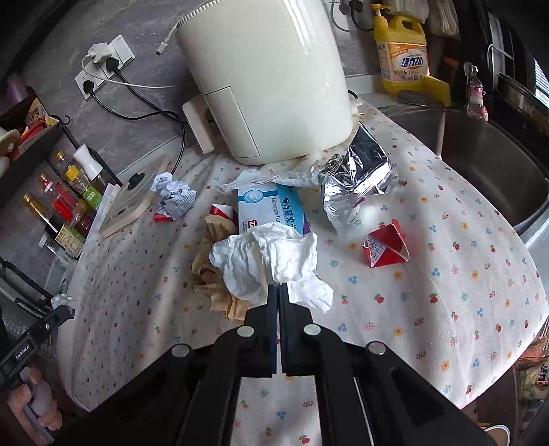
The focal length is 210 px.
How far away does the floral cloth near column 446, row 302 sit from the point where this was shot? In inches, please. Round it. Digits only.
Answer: 5
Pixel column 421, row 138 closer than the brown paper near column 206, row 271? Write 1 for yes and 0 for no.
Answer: 0
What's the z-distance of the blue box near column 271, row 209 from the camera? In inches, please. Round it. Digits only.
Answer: 8
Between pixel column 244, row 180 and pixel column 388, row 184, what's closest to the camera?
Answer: pixel column 388, row 184
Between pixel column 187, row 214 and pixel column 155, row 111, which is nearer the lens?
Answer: pixel column 187, row 214
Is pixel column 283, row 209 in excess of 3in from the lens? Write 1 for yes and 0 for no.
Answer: 1
